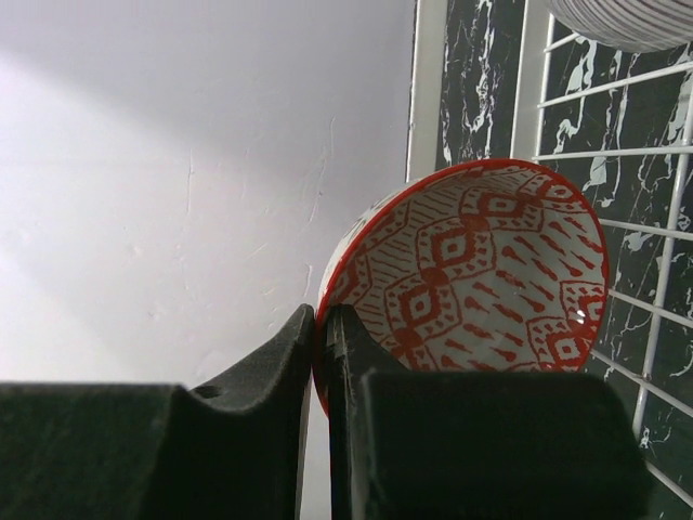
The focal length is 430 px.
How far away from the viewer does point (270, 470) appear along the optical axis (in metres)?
0.070

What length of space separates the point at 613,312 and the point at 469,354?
0.300ft

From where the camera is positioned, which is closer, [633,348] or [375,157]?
[633,348]

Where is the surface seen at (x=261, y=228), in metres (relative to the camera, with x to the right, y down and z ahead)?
(-0.135, -0.056, 0.671)

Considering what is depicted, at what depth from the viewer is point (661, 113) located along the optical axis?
0.194 meters

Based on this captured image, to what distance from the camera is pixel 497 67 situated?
0.354m

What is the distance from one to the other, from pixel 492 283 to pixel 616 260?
0.281 feet

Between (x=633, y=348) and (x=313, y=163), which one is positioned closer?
(x=633, y=348)

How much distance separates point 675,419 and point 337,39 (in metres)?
0.597

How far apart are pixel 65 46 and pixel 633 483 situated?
742 mm

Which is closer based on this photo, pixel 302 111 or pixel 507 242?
pixel 507 242

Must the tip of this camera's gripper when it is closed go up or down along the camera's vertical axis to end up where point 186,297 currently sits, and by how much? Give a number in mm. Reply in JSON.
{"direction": "down", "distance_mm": 37}

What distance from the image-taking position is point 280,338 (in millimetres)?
106

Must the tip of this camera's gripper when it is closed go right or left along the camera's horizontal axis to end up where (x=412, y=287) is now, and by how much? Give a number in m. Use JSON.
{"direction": "right", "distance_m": 0.037}

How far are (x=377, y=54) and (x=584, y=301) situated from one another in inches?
21.78

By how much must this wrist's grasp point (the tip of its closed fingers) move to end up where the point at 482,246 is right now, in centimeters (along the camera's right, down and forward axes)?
(6.6, -2.4, 3.3)

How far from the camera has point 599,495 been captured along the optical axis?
0.029 metres

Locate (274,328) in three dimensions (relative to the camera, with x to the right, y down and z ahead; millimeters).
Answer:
(-123, 109, 720)

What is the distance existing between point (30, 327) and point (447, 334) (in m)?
0.731

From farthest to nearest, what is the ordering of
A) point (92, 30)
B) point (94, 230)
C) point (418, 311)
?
point (94, 230) → point (92, 30) → point (418, 311)

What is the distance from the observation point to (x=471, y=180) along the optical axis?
165mm

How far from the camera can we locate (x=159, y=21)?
1.889 feet

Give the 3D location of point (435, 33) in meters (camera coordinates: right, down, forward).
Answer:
(0.042, -0.111, 0.203)

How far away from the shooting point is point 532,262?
18.0 centimetres

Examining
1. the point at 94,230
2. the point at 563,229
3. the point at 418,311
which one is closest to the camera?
the point at 563,229

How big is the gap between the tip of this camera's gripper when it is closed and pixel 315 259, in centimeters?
54.9

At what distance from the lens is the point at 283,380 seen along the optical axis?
0.271 ft
